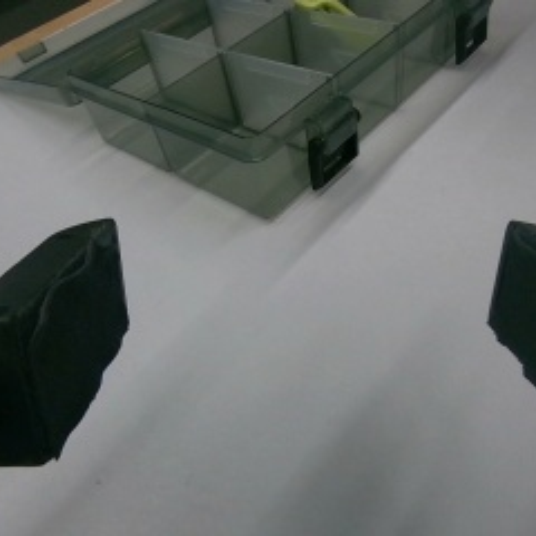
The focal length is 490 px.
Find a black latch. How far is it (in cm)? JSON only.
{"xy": [333, 123], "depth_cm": 18.6}
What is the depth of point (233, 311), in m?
0.17
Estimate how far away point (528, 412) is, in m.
0.13
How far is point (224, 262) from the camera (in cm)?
19.0
